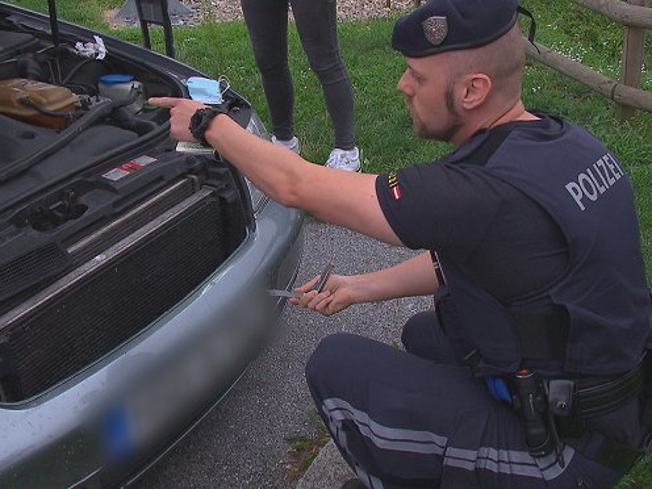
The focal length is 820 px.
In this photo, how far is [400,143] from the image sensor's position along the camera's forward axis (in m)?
4.64

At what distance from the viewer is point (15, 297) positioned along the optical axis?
196 cm

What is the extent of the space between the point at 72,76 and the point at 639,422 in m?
2.40

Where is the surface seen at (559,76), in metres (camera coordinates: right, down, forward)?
(1.64, -1.18, 5.76)

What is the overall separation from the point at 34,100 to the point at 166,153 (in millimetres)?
596

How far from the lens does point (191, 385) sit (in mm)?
2189

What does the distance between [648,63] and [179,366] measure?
5.70m

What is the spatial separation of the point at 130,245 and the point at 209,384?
0.44 metres

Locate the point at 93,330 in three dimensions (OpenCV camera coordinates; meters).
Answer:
(-0.60, 0.22, 2.12)

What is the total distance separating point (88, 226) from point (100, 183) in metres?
0.19

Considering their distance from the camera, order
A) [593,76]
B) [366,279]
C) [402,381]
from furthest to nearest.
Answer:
1. [593,76]
2. [366,279]
3. [402,381]

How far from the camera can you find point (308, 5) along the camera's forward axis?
3.63 m

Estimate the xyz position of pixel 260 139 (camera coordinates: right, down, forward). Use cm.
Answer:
(-16, -25, 198)

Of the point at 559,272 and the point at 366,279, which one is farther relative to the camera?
the point at 366,279

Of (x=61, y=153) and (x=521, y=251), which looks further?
(x=61, y=153)

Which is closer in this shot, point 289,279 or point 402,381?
point 402,381

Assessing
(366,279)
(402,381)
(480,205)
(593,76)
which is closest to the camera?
(480,205)

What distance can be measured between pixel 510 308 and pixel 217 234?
1.04m

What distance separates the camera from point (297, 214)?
2.78 metres

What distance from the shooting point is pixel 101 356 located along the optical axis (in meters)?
2.08

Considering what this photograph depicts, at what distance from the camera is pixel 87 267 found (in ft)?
6.90

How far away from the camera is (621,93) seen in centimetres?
486

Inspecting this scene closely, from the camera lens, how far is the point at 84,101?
2920 millimetres
